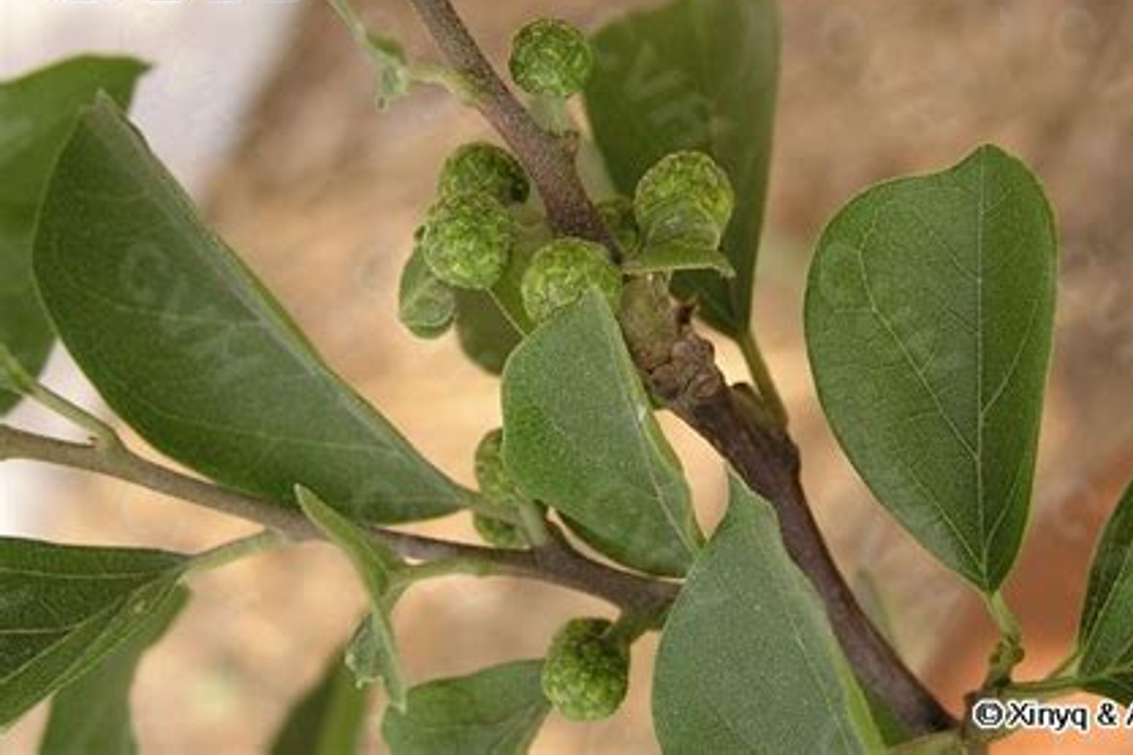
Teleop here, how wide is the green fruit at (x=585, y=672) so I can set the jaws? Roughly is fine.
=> around 10 millimeters
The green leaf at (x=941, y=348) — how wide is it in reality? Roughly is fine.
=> around 26 millimeters
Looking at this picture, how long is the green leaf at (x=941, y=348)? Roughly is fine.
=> around 43 millimeters
